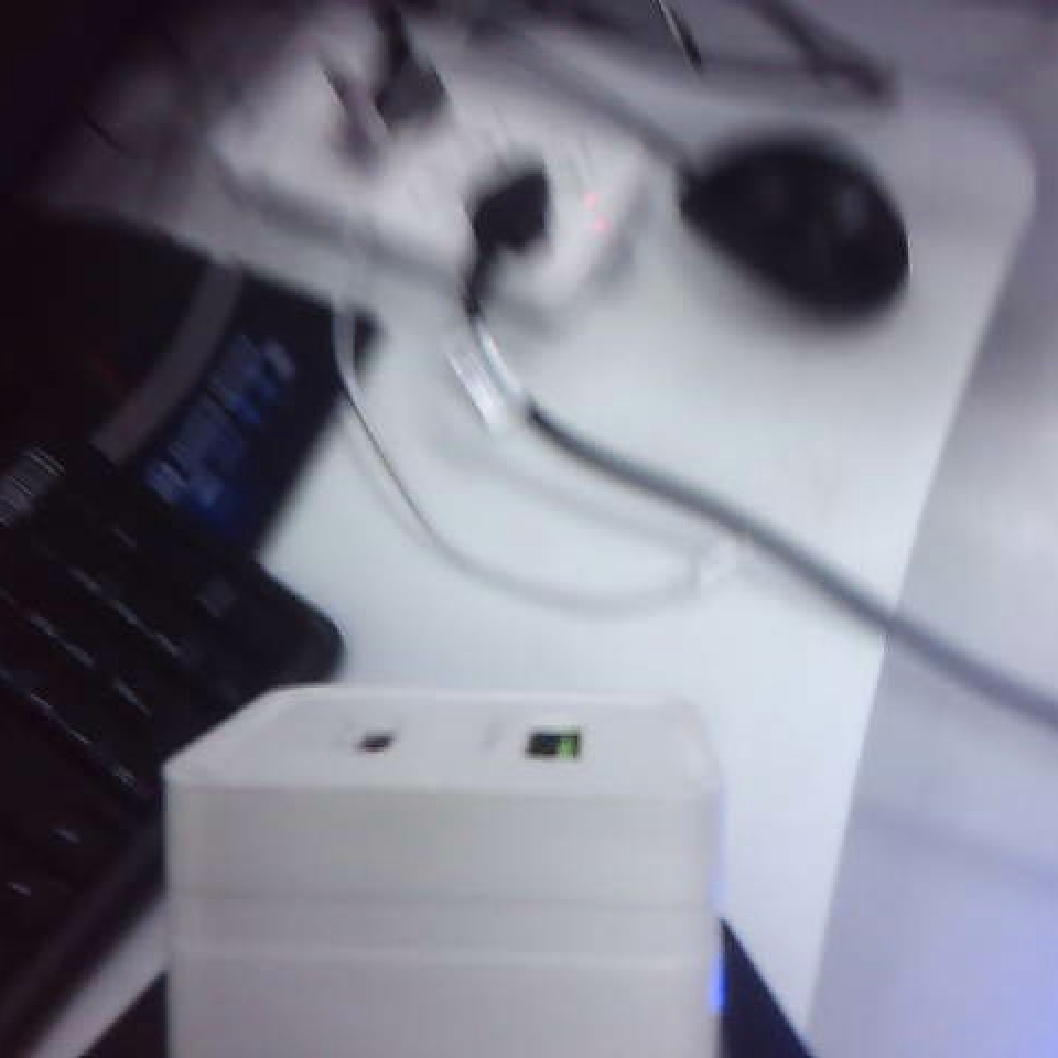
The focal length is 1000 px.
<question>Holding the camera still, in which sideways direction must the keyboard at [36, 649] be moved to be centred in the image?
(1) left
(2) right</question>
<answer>(2)</answer>
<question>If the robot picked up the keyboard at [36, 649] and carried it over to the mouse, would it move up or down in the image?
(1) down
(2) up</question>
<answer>(2)</answer>
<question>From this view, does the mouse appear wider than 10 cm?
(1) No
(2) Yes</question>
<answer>(1)</answer>
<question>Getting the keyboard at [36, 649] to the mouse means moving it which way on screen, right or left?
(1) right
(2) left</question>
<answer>(1)</answer>
